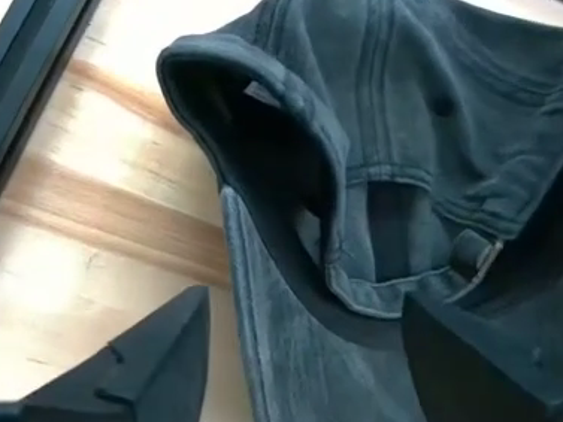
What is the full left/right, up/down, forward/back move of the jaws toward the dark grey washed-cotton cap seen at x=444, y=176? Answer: 0.068 m right, 0.002 m up, 0.113 m forward
